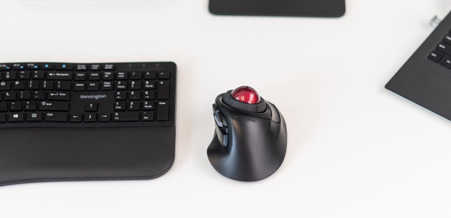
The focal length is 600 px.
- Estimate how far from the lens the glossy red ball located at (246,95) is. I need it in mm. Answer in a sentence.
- Measured from the camera, the glossy red ball located at (246,95) is 746mm away.
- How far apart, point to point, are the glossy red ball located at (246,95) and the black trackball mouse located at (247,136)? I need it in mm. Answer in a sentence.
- Measured in 3D, the distance from the glossy red ball located at (246,95) to the black trackball mouse located at (247,136) is 52mm.
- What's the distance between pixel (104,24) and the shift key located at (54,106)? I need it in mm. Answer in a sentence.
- Measured in 3D, the distance from pixel (104,24) to the shift key located at (54,106) is 183mm.
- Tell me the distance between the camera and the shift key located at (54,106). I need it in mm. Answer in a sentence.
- The shift key located at (54,106) lies at roughly 804mm from the camera.
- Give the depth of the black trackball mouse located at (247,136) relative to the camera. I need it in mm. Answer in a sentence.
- The distance from the camera to the black trackball mouse located at (247,136) is 733mm.
